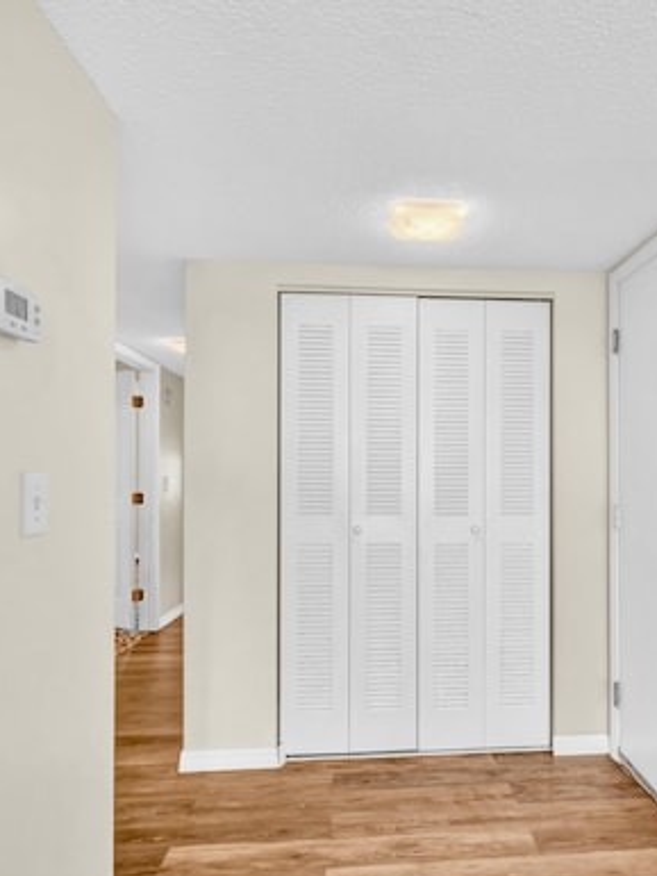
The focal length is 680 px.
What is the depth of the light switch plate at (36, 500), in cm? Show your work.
Endpoints: (35, 472), (34, 536)
Actual span ≈ 12.7 cm
Span in pixels = √((35 - 34)² + (536 - 472)²) = 64 px
Distance = focal length × actual span / span in pixels = 680 × 12.7 / 64 = 134.9 cm
